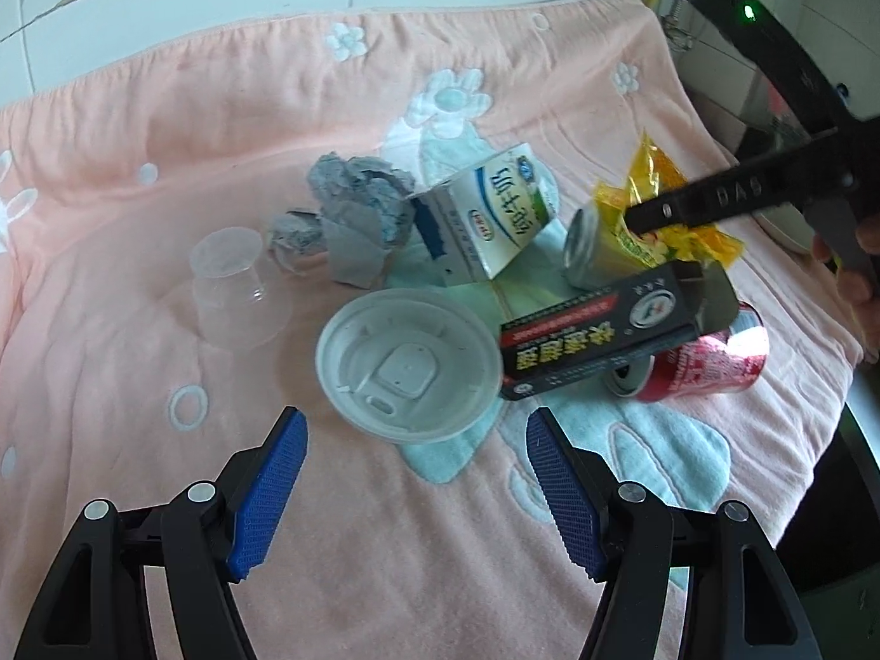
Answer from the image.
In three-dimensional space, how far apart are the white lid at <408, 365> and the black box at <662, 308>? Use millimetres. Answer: Around 134 millimetres.
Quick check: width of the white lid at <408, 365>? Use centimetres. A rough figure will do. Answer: Looks like 10 centimetres.
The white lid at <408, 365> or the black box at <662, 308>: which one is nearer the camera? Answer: The black box is closer.
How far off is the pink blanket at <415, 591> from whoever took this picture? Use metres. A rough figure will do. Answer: Depth: 0.14 metres.
